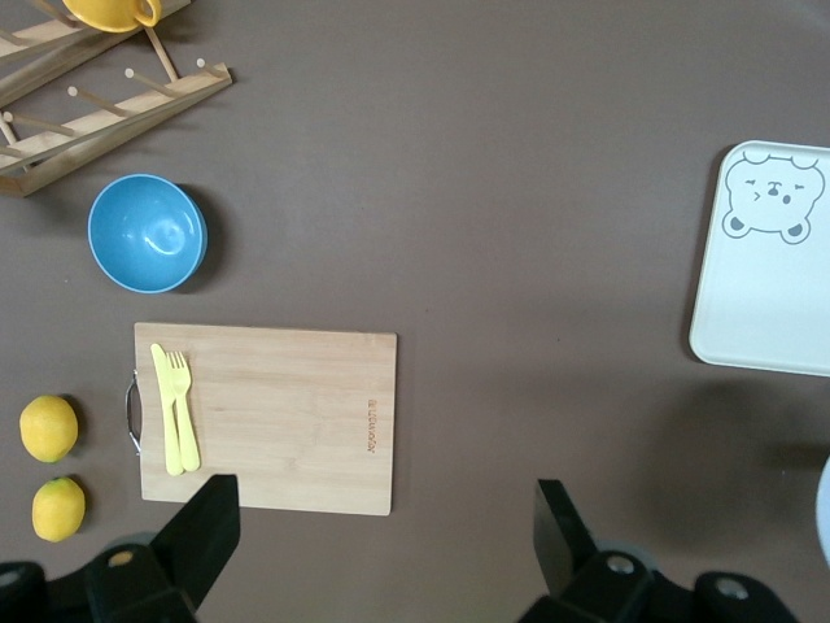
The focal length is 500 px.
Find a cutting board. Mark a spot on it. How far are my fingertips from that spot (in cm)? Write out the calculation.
Where the fingertips would meet: pixel (387, 507), depth ~ 16.4 cm
Cutting board: pixel (285, 415), depth ~ 63.8 cm
Forward = object depth - fingertip depth = 63.8 - 16.4 = 47.4 cm
Right of the fingertips ~ -15.9 cm
Down from the fingertips ~ 6.3 cm
Straight-line distance = sqrt(forward**2 + right**2 + down**2) = sqrt(47.4**2 + (-15.9)**2 + 6.3**2) = 50.4 cm
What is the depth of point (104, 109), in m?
0.557
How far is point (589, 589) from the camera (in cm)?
9.6
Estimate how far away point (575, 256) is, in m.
0.611
